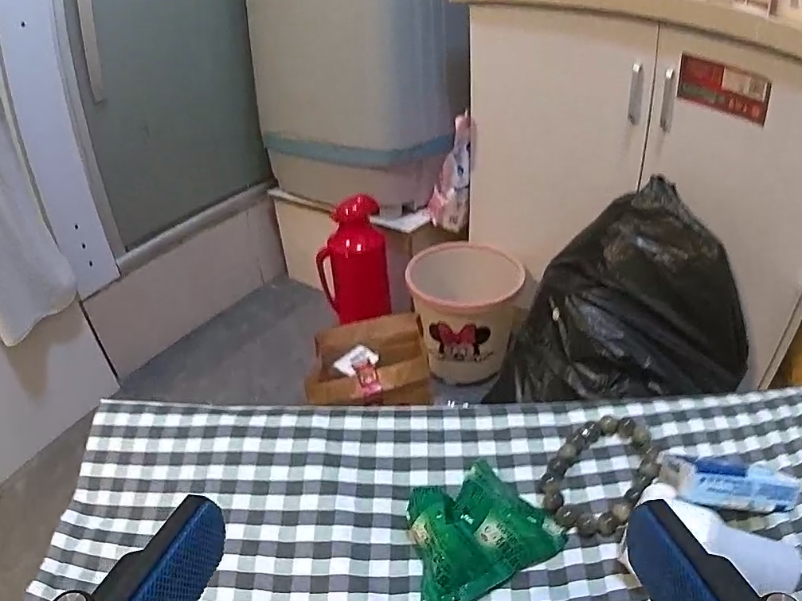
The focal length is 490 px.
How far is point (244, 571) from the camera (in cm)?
22.6
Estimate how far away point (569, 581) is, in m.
0.222
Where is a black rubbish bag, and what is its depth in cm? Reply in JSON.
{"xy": [635, 310], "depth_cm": 71.5}
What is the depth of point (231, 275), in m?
1.258
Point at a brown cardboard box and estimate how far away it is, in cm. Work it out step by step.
Position in the image: (393, 335)
Endpoints: (317, 360), (427, 359)
Size in the image = √((427 - 317)² + (360 - 359)²) = 110 px
True size ≈ 17.3 cm
Distance = focal length × true size / size in the image = 490 × 17.3 / 110 = 77.1 cm
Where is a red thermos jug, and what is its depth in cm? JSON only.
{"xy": [357, 248], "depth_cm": 92.9}
